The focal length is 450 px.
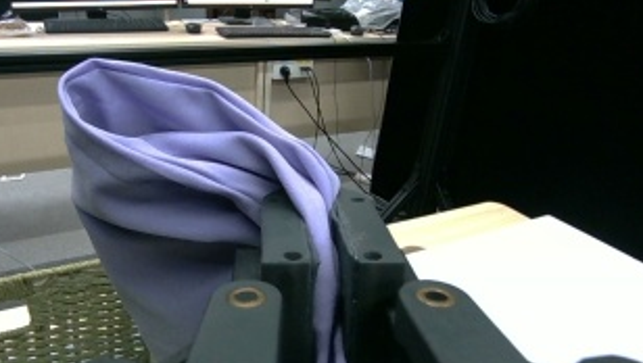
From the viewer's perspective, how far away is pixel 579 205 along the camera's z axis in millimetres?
1275

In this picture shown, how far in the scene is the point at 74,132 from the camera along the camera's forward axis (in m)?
0.11

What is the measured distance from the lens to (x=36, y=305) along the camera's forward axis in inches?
12.77

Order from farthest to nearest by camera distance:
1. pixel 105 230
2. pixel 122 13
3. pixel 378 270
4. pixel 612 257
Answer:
pixel 122 13
pixel 612 257
pixel 105 230
pixel 378 270

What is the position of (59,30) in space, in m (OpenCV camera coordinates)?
(-0.918, -0.533, 1.510)

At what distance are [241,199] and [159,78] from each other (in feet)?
0.16

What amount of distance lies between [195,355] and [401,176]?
1729 mm

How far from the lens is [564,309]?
539 millimetres

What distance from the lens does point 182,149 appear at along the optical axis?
0.384ft

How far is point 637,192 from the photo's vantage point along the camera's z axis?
1.15 meters

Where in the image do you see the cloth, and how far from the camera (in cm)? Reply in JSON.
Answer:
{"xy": [178, 203], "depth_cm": 11.5}

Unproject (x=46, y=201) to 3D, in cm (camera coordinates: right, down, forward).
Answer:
(-122.8, 8.8, 190.4)

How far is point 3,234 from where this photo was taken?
164.3cm

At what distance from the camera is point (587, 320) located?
1.724 feet

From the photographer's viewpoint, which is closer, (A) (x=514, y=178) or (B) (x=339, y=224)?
(B) (x=339, y=224)

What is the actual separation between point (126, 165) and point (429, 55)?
1.51 meters

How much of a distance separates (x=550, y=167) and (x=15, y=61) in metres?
1.38

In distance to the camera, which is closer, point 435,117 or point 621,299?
point 621,299
